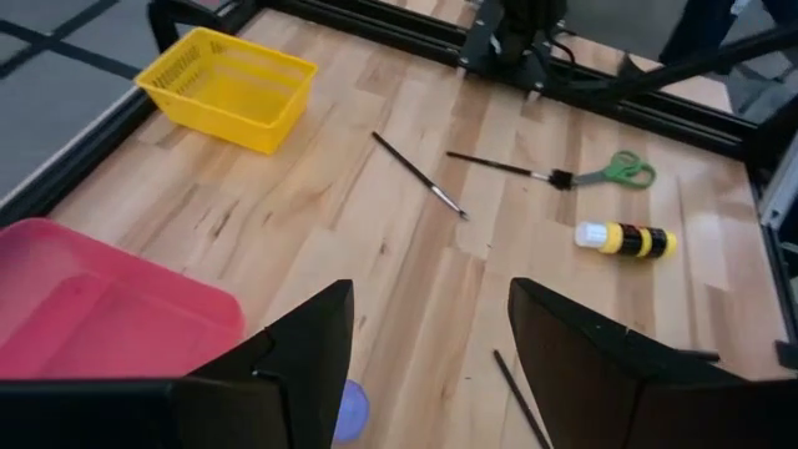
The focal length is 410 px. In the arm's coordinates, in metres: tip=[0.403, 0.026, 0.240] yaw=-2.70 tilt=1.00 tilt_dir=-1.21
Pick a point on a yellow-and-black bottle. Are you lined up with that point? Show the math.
Yellow-and-black bottle: at (625, 237)
Spot straight below the gripper: (374, 448)
Gap right in the image ≈ 0.248 m
Gap up in the image ≈ 0.192 m
Image right, in the arm's axes = (cos(yaw), sin(yaw)) = (cos(-2.70), sin(-2.70)) = (-0.904, -0.427)
Image up, in the arm's axes = (-sin(yaw), cos(yaw)) = (0.427, -0.904)
Move = gap right × image right + gap up × image up = 0.248 × (-0.904, -0.427) + 0.192 × (0.427, -0.904) = (-0.142, -0.279) m
New position = tip + move = (0.403, 0.026) + (-0.142, -0.279) = (0.261, -0.253) m
Distance to move = √((-0.142)² + (-0.279)²) = 0.313 m
Lined up (within 0.02 m)? 0.313 ≥ 0.02, so no
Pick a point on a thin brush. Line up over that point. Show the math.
Thin brush: at (419, 175)
Spot straight below the gripper: (374, 448)
Gap right in the image ≈ 0.037 m
Gap up in the image ≈ 0.271 m
Image right, in the arm's axes = (cos(yaw), sin(yaw)) = (cos(-2.70), sin(-2.70)) = (-0.904, -0.427)
Image up, in the arm's axes = (-sin(yaw), cos(yaw)) = (0.427, -0.904)
Move = gap right × image right + gap up × image up = 0.037 × (-0.904, -0.427) + 0.271 × (0.427, -0.904) = (0.082, -0.261) m
New position = tip + move = (0.403, 0.026) + (0.082, -0.261) = (0.485, -0.235) m
Distance to move = √(0.082² + (-0.261)²) = 0.274 m
Lined up already (within 0.02 m)? 0.274 ≥ 0.02, so no
